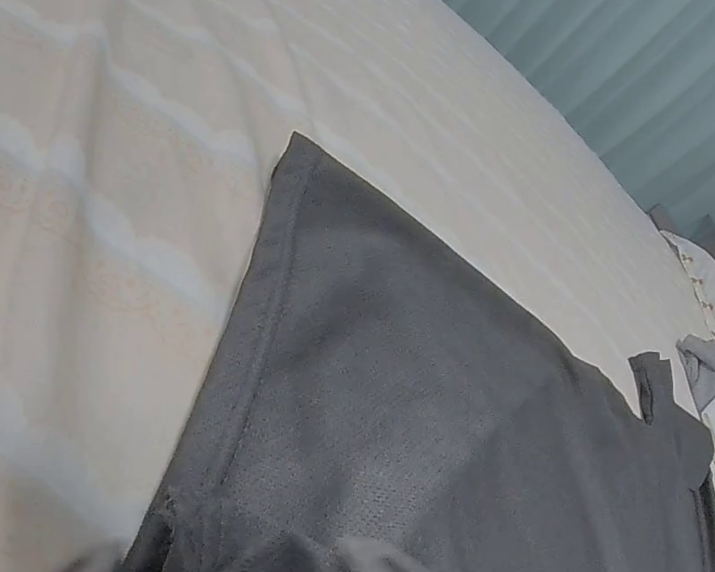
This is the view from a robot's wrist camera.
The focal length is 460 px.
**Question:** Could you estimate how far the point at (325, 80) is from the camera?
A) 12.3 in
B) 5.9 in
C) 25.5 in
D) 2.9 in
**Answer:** A

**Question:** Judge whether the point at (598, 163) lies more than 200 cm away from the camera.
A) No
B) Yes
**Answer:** A

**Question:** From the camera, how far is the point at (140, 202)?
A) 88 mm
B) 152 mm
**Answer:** B

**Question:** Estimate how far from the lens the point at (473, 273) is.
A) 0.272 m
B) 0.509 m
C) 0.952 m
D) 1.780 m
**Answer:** A

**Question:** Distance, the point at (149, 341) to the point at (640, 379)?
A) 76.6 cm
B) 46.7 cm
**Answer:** B

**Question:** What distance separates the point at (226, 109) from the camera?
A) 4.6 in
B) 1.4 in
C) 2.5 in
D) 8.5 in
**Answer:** D

